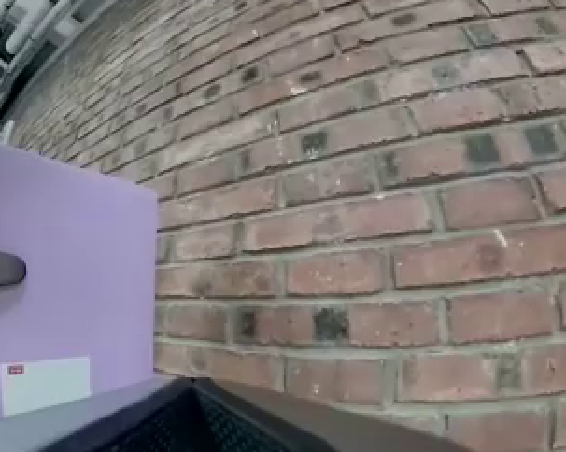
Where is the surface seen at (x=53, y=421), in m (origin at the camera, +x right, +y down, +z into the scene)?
(-0.058, 0.055, 0.049)

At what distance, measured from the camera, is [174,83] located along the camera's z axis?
56.3 cm

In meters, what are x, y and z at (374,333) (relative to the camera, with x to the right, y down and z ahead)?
(0.103, 0.114, 0.305)

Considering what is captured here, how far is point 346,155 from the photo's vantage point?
1.234 ft

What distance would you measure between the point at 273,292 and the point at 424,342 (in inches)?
7.09

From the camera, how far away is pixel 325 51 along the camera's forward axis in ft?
1.434

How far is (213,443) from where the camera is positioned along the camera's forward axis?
0.268ft

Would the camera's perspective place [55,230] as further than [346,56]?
No

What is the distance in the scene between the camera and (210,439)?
0.084m

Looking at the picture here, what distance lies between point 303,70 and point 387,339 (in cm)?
40.3

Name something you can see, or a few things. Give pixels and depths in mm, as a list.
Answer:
- folder (53,277): 201 mm

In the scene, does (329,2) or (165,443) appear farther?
(329,2)

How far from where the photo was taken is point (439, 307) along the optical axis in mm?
292

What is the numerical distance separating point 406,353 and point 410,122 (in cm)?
27.1

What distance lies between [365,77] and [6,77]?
206.4 centimetres

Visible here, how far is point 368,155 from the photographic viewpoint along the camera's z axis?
0.366 m

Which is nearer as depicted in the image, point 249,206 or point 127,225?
point 127,225

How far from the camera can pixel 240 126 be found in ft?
1.490
